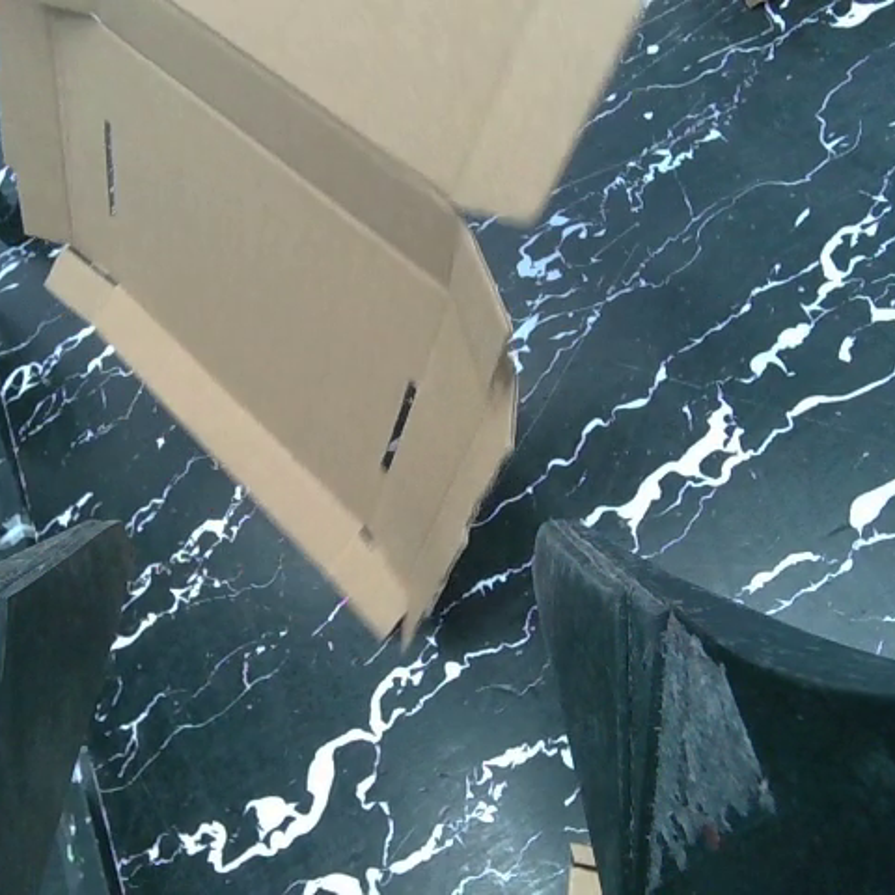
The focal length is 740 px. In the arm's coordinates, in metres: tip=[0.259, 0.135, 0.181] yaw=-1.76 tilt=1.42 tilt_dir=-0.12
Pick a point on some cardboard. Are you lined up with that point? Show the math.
Cardboard: at (248, 168)
Where the gripper would land if lowered straight down: (516, 696)
Gap right in the image ≈ -0.049 m
Gap up in the image ≈ 0.171 m
Image right, in the arm's axes = (cos(yaw), sin(yaw)) = (cos(-1.76), sin(-1.76)) = (-0.188, -0.982)
Image up, in the arm's axes = (-sin(yaw), cos(yaw)) = (0.982, -0.188)
Move = gap right · image right + gap up · image up = -0.049 · (-0.188, -0.982) + 0.171 · (0.982, -0.188) = (0.177, 0.016) m
Target = tip + move = (0.259, 0.135) + (0.177, 0.016) = (0.436, 0.151) m
Distance to move = √(0.177² + 0.016²) = 0.178 m
Lined up (within 0.02 m)? 0.178 ≥ 0.02, so no
